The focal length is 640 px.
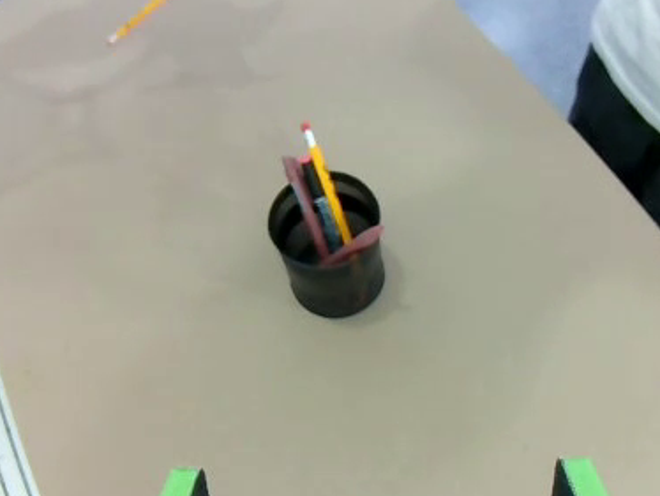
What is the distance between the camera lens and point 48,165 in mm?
655

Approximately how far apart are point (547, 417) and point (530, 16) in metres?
1.821

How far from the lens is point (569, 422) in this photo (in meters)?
0.471

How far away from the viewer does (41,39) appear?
0.760 meters

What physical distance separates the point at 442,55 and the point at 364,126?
12.7 cm

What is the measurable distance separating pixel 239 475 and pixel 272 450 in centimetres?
3.4

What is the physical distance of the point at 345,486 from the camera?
47.0 cm

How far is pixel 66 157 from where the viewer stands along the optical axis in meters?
0.657

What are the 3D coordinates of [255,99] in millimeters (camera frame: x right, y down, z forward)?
(-79, -156, 659)

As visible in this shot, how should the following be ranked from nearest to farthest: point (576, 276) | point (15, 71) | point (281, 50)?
point (576, 276), point (281, 50), point (15, 71)

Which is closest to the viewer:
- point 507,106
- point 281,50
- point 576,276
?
point 576,276

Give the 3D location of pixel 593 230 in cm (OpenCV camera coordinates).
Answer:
(23.8, -1.9, 54.6)

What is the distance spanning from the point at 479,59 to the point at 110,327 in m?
0.460

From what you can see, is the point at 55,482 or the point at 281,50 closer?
the point at 55,482

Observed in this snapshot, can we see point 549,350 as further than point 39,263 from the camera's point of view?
No

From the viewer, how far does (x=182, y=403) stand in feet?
1.692

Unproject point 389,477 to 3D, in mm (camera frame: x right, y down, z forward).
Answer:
(44, 176, 469)

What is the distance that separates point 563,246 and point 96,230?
1.452 ft

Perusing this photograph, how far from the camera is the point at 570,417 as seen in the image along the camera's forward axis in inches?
18.59

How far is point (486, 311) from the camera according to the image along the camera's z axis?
0.523m

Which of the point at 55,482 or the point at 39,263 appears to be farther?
the point at 39,263

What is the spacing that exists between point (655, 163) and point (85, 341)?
71.1cm

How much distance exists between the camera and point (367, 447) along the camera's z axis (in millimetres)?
482
